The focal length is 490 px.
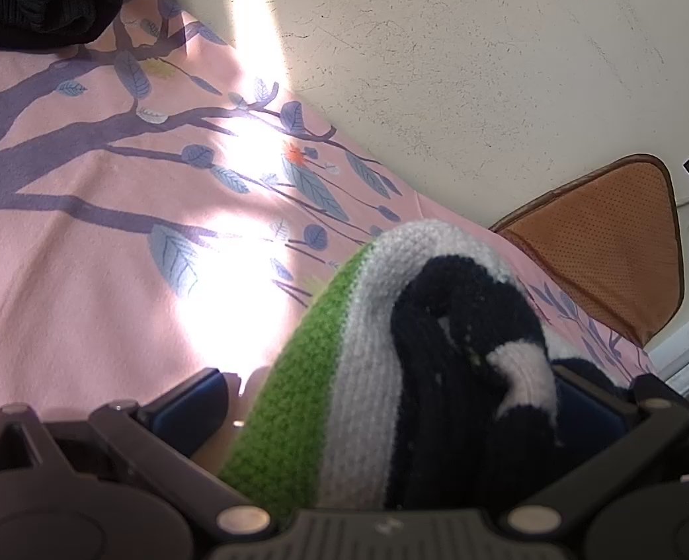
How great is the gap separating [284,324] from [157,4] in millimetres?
281

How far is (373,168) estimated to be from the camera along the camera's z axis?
16.83 inches

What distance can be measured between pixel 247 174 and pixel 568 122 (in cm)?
33.5

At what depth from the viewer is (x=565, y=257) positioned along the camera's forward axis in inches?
20.95

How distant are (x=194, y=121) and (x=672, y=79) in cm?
46.3

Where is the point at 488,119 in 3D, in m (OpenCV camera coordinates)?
(0.133, -0.149, 0.428)

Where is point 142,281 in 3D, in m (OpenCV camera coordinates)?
(-0.071, 0.001, 0.164)

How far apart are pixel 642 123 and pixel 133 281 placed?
503mm

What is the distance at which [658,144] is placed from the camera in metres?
0.455

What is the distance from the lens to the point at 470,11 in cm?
35.6

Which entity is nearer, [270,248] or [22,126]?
[22,126]

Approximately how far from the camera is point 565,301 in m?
0.540

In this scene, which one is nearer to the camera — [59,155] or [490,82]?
[59,155]

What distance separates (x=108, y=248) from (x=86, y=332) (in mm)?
39

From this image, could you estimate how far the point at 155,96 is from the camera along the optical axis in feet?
0.828

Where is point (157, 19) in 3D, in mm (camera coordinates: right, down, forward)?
(-145, -192, 315)

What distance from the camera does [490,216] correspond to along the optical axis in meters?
0.507

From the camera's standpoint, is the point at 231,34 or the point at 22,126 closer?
the point at 22,126

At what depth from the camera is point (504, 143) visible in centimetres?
44.6

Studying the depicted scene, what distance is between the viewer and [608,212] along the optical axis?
1.629 feet

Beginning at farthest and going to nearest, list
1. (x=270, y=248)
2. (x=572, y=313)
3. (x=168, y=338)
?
(x=572, y=313) → (x=270, y=248) → (x=168, y=338)

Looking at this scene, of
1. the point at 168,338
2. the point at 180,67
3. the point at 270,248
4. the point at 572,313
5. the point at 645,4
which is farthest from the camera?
the point at 572,313

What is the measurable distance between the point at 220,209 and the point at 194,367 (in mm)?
93
